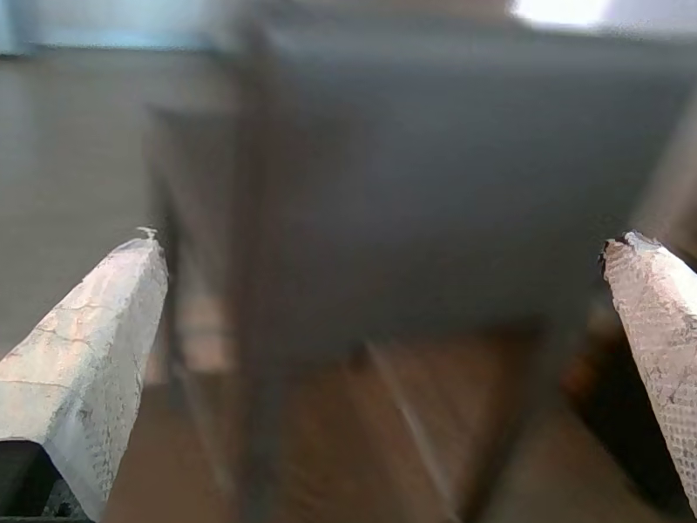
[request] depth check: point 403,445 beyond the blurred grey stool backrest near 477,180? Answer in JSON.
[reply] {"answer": true}
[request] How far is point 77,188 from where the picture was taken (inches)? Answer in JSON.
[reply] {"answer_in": 61.8}
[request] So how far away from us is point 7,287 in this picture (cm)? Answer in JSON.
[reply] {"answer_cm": 123.4}
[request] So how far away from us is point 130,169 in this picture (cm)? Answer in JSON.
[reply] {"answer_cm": 169.5}
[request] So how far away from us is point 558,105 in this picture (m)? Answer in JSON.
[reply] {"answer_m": 0.394}
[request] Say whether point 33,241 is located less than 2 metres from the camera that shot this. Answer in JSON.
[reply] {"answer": true}
